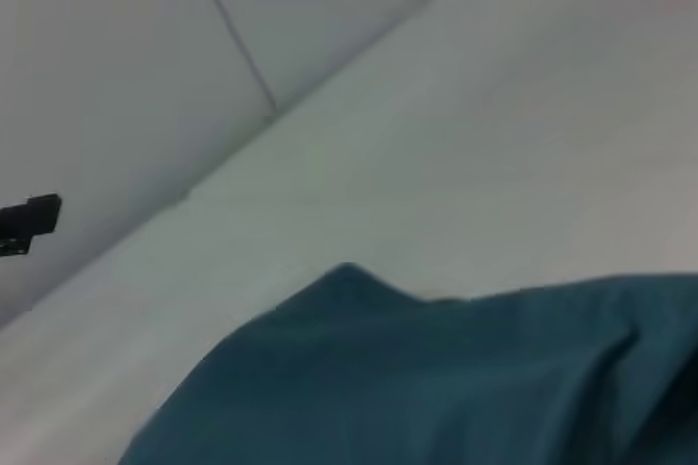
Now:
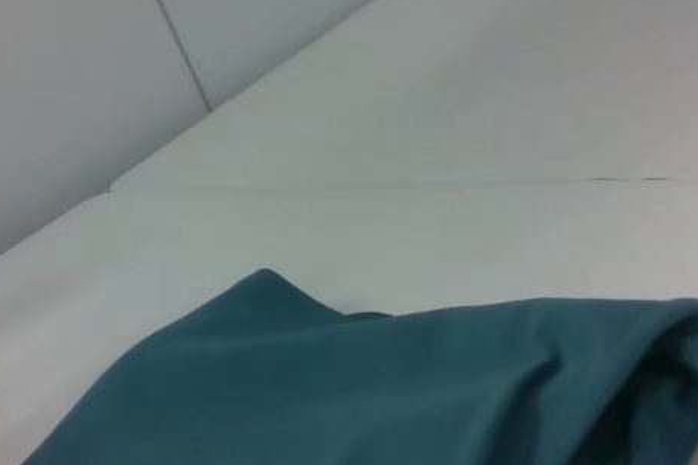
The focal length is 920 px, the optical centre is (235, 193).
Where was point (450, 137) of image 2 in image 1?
[518, 129]
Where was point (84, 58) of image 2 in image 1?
[156, 72]
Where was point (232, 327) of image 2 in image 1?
[318, 317]
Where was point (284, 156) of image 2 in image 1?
[354, 155]
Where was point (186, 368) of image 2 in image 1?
[278, 356]
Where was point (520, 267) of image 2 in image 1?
[594, 249]
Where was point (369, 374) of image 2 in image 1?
[453, 353]
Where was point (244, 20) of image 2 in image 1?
[307, 26]
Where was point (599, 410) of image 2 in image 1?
[675, 374]
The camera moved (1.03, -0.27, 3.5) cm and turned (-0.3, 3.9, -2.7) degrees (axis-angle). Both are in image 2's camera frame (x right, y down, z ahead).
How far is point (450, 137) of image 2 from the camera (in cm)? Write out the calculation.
Match in image 1: (518, 129)
Lens distortion: small
Corrected for the turn = (518, 129) rotated by (0.3, -3.9, 2.7) degrees = (454, 137)
Shift in x = 454 − 450 = 4 px, too small to triangulate
Depth by eye ≈ 68.2 cm
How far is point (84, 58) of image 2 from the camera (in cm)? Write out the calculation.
Match in image 1: (156, 72)
Lens distortion: small
Corrected for the turn = (156, 72) rotated by (0.3, -3.9, 2.7) degrees = (98, 61)
Shift in x = 98 − 84 = 14 px
Pixels from centre = 98 − 235 = -137 px
Depth = (focal length × move right − pixels from centre × move ahead) / shift = (920 × 1.03 − (-137) × 3.5) / 14 = (947.6 − (-479.5)) / 14 = 1427.1 / 14 = 101.9 cm
